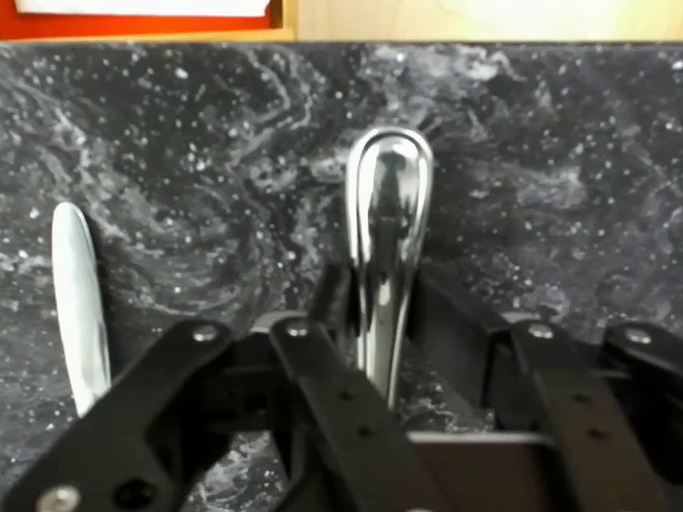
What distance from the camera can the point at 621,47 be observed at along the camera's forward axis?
0.526 feet

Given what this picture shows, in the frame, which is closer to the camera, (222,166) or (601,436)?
(601,436)

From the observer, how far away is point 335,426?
0.302 feet

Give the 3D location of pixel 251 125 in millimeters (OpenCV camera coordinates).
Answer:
(-23, -34, 155)

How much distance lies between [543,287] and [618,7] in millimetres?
200

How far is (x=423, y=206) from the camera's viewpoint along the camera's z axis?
16.0cm

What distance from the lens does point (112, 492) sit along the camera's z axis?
80 mm

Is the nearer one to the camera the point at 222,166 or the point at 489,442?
the point at 489,442

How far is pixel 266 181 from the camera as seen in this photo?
16.0 cm

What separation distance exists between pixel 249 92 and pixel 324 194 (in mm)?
33

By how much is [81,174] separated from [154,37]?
141 mm

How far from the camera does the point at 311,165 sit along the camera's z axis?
0.524ft

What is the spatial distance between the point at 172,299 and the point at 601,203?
120mm

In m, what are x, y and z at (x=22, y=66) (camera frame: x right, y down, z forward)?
(-0.080, -0.048, 0.144)

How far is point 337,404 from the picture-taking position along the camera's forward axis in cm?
9.7

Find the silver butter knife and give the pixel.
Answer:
(389,180)

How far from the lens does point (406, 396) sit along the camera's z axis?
0.603 ft

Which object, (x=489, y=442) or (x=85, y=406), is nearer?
(x=489, y=442)
